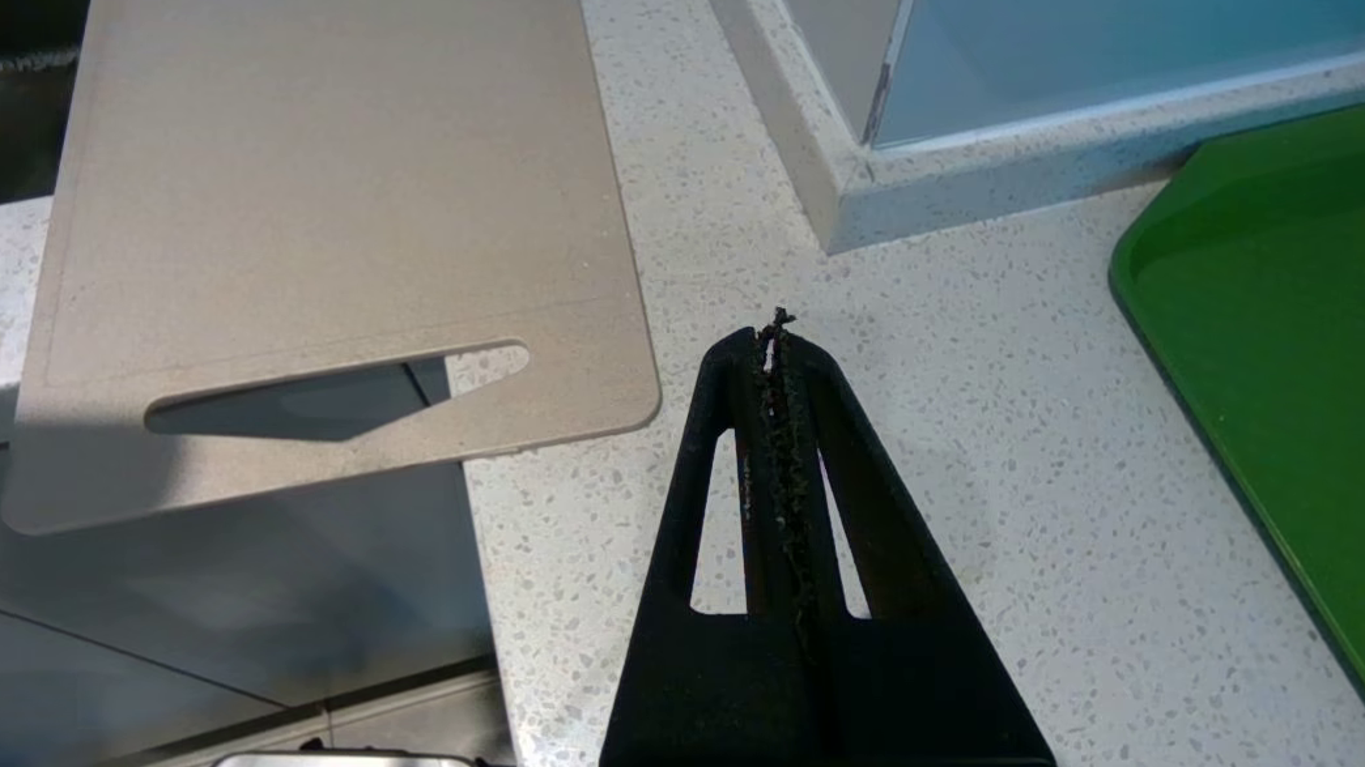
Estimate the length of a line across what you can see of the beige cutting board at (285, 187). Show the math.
Physical span ≈ 24.8 cm
Edges: (49, 229), (605, 132)
Span in pixels = √((605 - 49)² + (229 - 132)²) = 564 px
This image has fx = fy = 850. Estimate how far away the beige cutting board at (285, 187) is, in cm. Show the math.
Distance = focal length × physical span / span in pixels = 850 × 24.8 / 564 = 37.4 cm
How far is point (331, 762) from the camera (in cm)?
81.8
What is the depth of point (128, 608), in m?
0.60
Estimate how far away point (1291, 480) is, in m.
0.32
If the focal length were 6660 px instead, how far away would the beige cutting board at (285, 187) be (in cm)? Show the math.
Distance = focal length × physical span / span in pixels = 6660 × 24.8 / 564 = 292.9 cm
